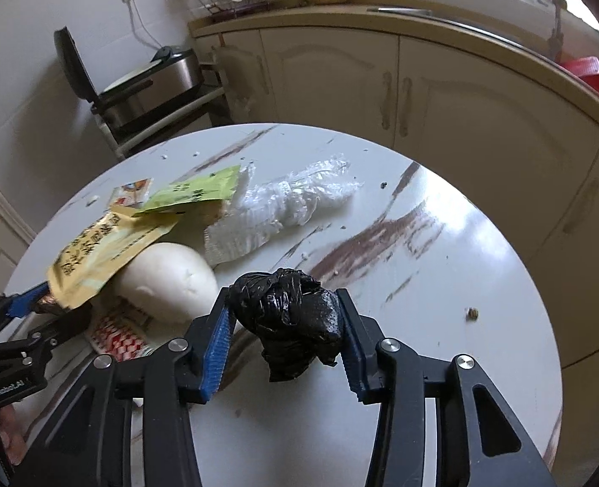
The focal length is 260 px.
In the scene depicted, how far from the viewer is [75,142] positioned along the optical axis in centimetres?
71.2

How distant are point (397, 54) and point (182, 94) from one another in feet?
2.180

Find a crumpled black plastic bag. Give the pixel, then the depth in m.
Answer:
(293, 317), 0.102 m

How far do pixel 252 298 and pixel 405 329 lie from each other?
0.088 meters

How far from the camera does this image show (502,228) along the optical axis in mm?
482

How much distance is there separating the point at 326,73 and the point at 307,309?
0.652 metres

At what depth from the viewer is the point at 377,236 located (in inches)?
6.86

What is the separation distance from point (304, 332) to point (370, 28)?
0.574m

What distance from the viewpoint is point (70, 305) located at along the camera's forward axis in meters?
0.099

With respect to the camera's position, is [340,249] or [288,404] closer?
[288,404]

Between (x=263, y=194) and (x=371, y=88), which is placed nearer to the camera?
(x=263, y=194)

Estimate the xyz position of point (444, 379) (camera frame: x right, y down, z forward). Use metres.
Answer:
(0.050, 0.046, 0.070)

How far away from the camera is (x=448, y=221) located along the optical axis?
17.3 centimetres

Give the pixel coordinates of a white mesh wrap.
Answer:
(284, 207)

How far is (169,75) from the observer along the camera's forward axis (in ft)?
2.019

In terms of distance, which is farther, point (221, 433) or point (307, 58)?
point (307, 58)

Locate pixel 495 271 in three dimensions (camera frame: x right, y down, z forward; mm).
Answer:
(136, 21, 143)

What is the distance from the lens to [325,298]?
108 mm

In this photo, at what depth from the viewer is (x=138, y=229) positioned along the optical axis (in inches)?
6.54
